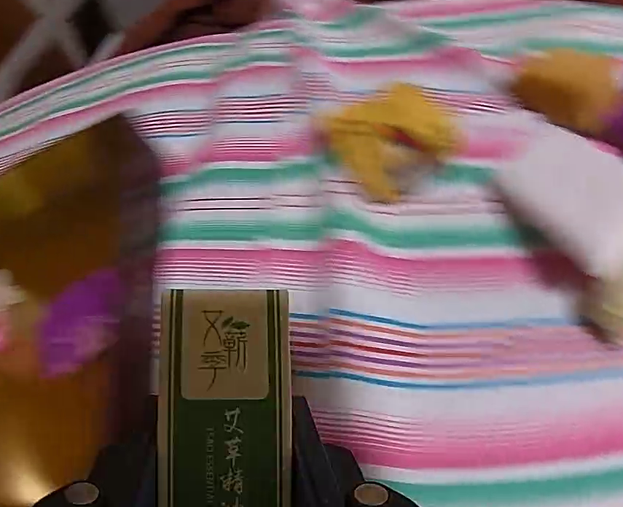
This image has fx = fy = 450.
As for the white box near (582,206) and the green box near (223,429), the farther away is the white box.
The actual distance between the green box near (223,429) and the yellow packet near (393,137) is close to 183 mm.
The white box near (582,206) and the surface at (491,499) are 142 mm apart.
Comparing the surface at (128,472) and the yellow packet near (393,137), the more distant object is the yellow packet near (393,137).
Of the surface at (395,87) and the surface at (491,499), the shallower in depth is the surface at (491,499).
